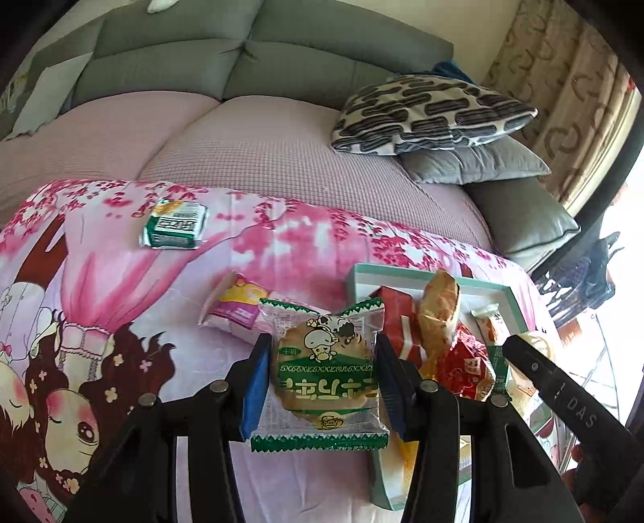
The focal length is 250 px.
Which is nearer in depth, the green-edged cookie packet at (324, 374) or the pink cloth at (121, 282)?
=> Depth-wise, of the green-edged cookie packet at (324, 374) and the pink cloth at (121, 282), the nearer is the green-edged cookie packet.
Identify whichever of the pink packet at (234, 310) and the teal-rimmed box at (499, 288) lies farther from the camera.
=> Between the pink packet at (234, 310) and the teal-rimmed box at (499, 288), the object deeper in the scene is the teal-rimmed box.
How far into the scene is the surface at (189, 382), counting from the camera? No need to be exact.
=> Along the camera's viewing axis, the surface at (189, 382) is 16 centimeters out.
